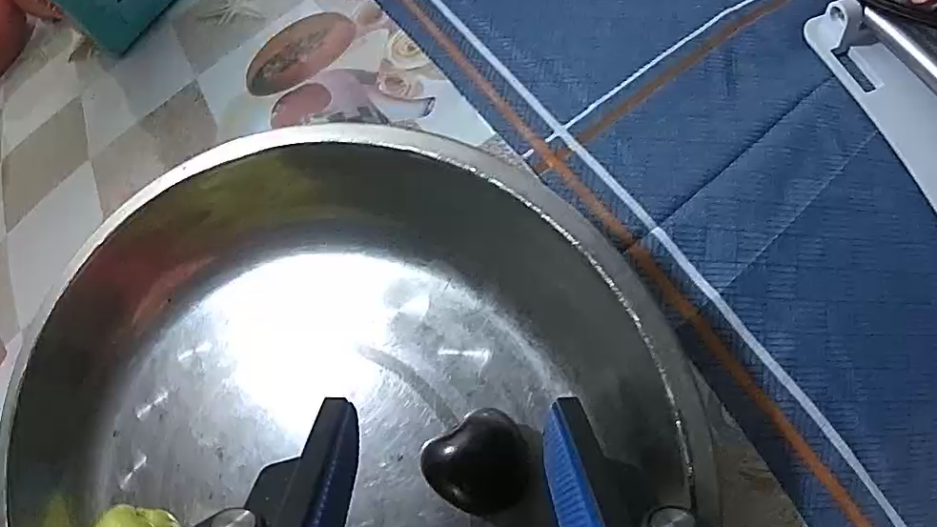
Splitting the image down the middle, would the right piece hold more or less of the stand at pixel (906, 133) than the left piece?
more

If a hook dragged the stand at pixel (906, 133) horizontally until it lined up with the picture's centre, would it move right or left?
left

